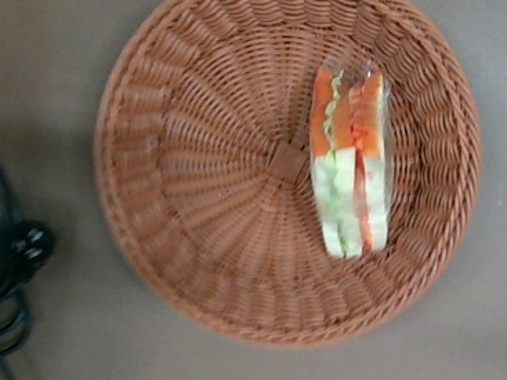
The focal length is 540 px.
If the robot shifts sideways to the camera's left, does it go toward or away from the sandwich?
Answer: Away from
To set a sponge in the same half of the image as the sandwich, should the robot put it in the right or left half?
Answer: Right
